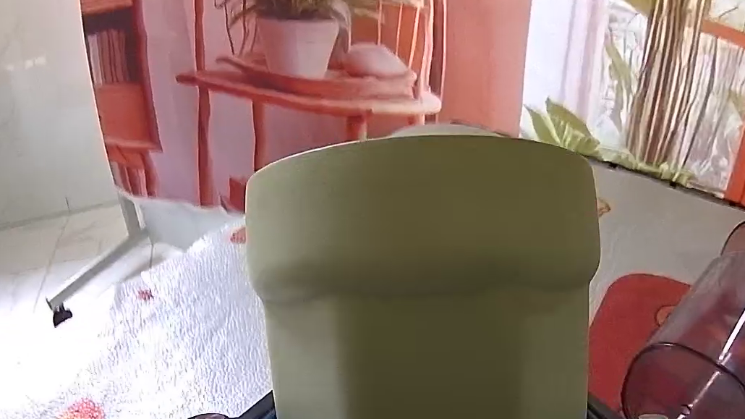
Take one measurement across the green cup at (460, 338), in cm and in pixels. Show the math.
Physical size ~ 6.4 cm
Endpoints: (268, 351), (587, 330)
Size in pixels = sqrt((587 - 268)**2 + (351 - 330)**2) = 320 px
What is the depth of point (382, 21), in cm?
66.5
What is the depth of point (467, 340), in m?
0.09
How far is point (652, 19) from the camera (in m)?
0.54
